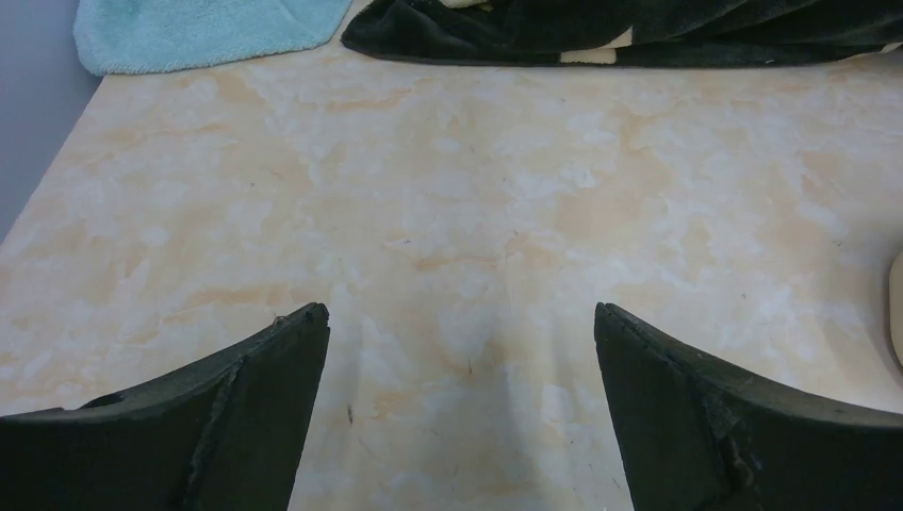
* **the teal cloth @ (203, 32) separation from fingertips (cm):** 32.6
